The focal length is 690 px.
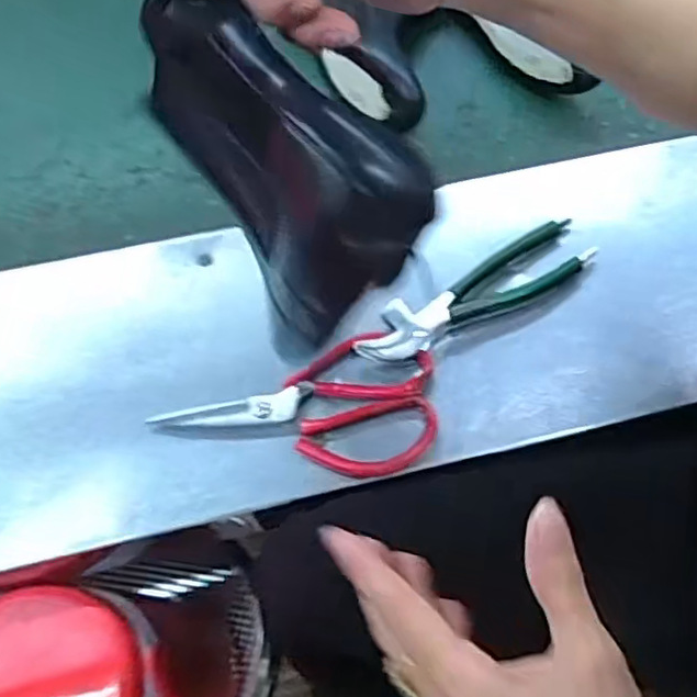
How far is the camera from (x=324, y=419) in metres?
0.514

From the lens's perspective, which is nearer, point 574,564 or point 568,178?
point 574,564

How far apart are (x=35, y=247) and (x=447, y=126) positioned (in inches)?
14.79

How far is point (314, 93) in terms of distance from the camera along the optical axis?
0.879 feet

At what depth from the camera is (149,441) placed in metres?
0.538

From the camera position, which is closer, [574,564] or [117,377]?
[574,564]

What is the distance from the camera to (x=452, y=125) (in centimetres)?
63.5

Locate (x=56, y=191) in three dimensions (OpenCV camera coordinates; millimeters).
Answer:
(-251, -146, 675)

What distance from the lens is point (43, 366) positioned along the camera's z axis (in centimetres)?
57.6

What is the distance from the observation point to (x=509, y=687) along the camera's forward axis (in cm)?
25.1

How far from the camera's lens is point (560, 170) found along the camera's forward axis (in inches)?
21.91

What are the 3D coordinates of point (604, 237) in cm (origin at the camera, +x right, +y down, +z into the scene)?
(21.3, -9.2, 53.1)

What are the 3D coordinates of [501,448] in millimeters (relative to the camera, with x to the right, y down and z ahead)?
(114, 70, 490)

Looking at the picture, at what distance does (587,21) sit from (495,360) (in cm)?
26.8

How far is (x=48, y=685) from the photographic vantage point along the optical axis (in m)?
0.528

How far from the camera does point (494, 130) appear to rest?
2.050 feet

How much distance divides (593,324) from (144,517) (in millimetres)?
347

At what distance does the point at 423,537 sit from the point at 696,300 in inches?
10.89

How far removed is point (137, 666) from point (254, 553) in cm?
24.8

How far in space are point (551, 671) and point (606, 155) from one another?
0.435 metres
